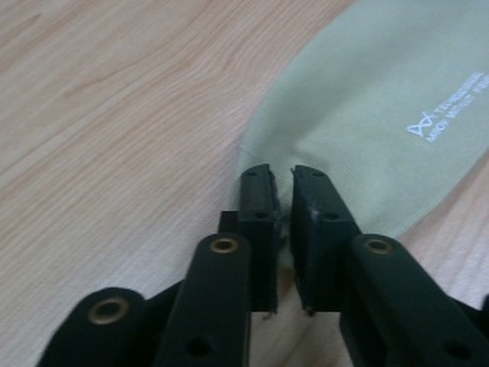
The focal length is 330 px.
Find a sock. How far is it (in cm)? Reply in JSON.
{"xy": [391, 103], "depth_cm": 11.5}
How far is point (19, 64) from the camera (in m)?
0.158
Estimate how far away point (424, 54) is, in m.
0.127
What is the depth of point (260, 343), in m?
0.098
